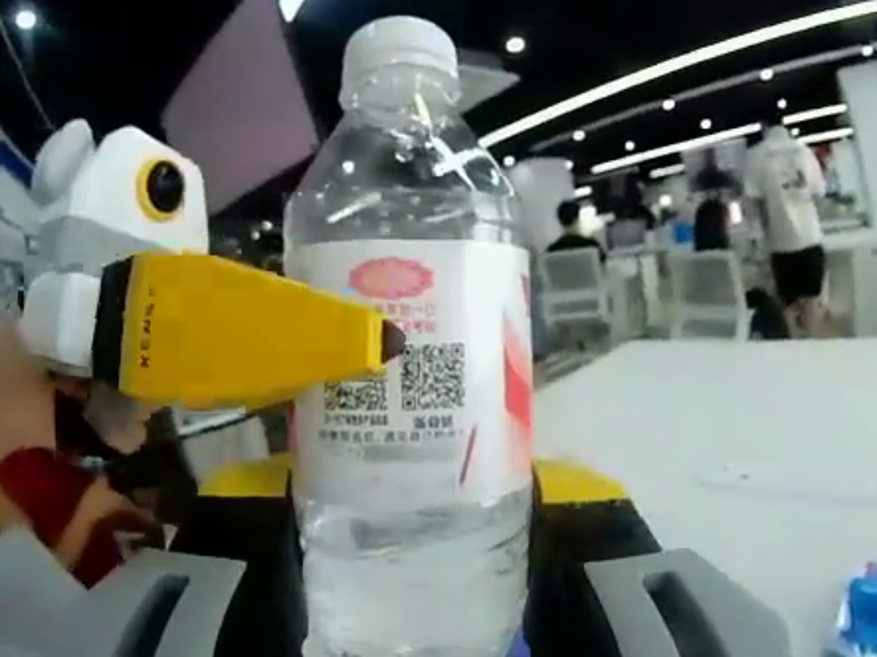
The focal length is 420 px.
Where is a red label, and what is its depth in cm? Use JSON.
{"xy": [389, 278], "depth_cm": 7.4}
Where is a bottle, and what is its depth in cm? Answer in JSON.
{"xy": [400, 216], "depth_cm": 7.6}
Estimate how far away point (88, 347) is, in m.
0.07
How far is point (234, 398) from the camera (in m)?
0.06
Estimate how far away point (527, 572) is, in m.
0.08
